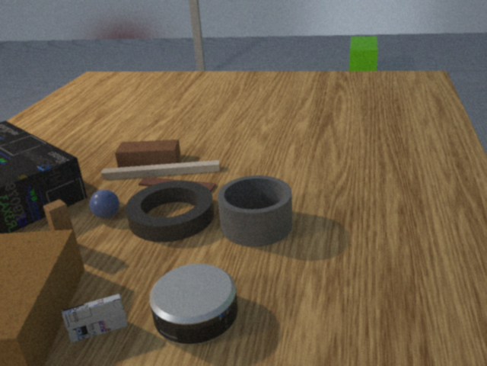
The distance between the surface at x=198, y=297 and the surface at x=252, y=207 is 21.5 cm.
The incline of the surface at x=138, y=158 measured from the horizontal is 90°.
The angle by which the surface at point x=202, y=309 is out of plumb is 90°.
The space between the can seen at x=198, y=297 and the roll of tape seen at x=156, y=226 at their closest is 9.3 cm.
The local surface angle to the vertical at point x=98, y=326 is 0°.
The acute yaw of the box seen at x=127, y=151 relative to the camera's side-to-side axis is 2°.
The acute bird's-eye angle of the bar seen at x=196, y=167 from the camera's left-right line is 2°.
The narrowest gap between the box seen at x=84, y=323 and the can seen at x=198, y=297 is 2.6 cm.
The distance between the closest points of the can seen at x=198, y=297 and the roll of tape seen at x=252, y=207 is 8.0 cm.
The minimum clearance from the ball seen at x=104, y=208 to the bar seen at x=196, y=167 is 9.1 cm.
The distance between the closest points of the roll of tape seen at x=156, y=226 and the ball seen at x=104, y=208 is 1.4 cm.
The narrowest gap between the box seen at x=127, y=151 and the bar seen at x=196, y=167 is 1.4 cm.
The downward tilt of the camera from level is 29°.
